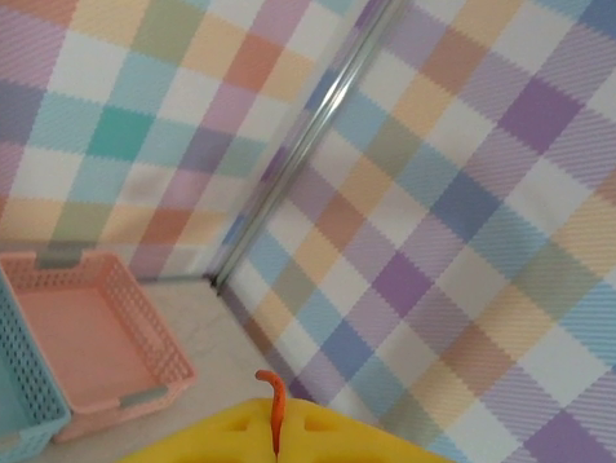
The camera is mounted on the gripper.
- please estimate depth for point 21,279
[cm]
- ~76.4 centimeters
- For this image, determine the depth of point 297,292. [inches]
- ~41.7 inches
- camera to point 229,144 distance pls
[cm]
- ~92.7 centimeters
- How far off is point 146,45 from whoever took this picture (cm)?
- ~69.5 centimeters
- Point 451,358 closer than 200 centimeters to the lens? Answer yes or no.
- yes
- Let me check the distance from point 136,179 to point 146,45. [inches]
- ~9.2 inches
